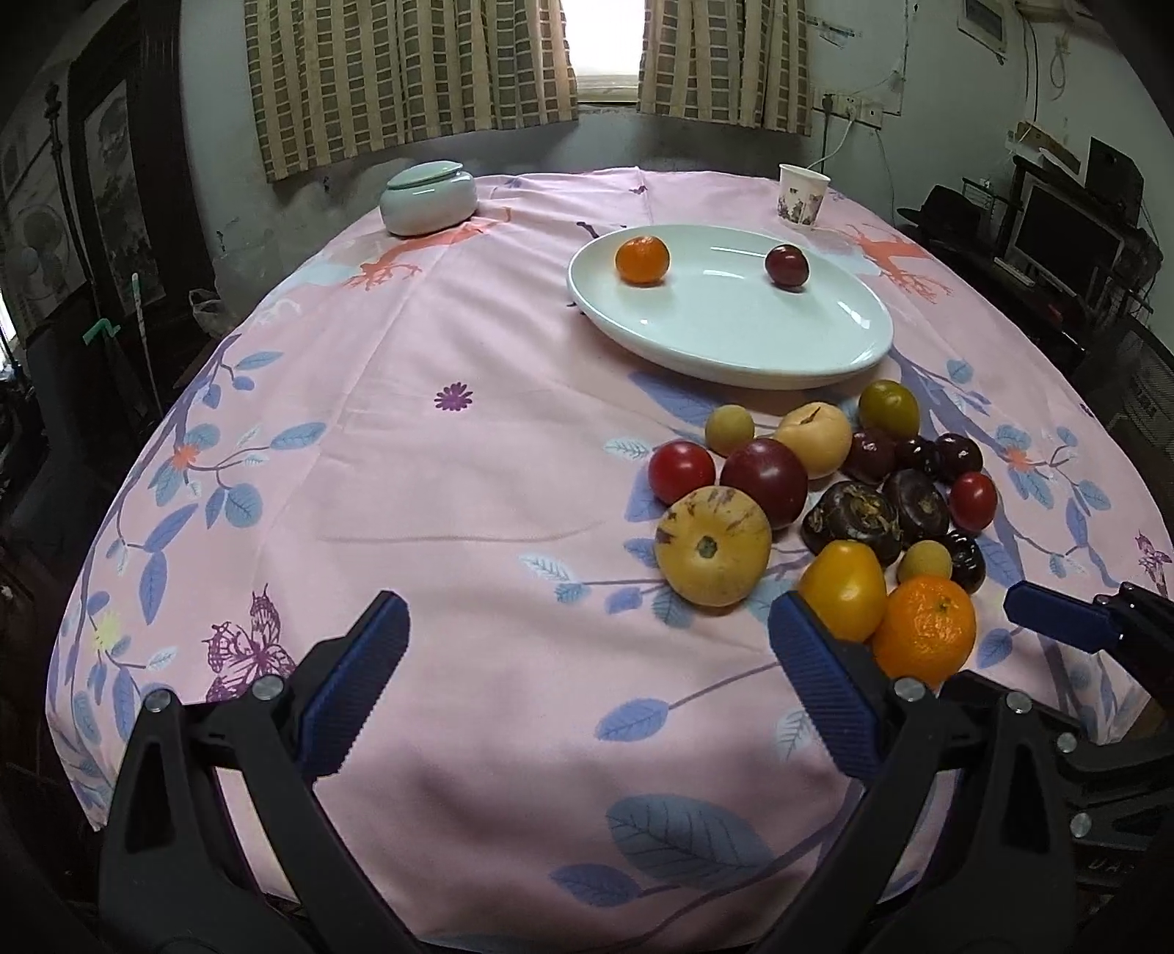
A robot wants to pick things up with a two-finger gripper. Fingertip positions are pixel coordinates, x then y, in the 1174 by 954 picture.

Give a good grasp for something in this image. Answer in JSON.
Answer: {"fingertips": [[631, 549], [786, 563]]}

